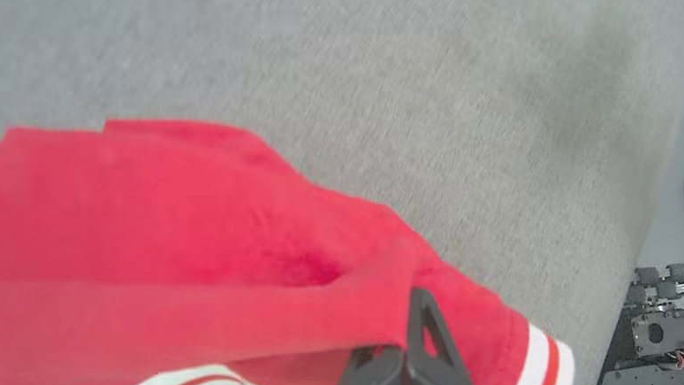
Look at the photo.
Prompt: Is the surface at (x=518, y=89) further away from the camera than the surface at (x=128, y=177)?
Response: yes

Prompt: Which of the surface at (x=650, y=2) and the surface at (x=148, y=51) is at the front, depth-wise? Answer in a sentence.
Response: The surface at (x=148, y=51) is in front.

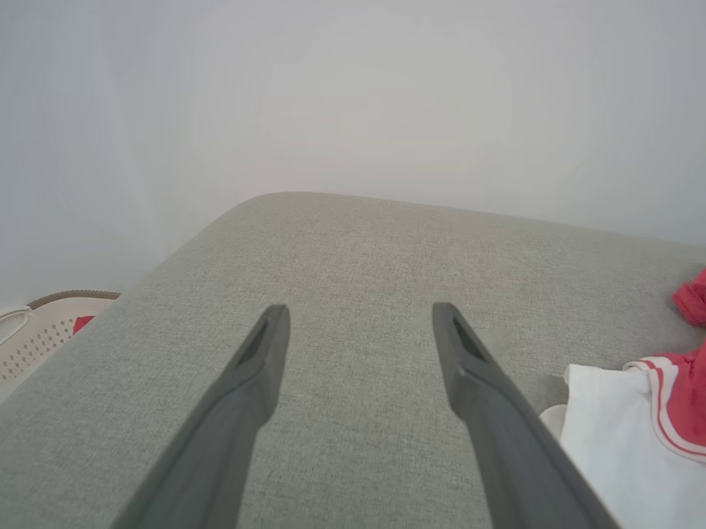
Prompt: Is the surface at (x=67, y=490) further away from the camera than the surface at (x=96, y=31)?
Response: no

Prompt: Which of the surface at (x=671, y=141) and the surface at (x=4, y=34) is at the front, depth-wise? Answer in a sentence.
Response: The surface at (x=4, y=34) is in front.

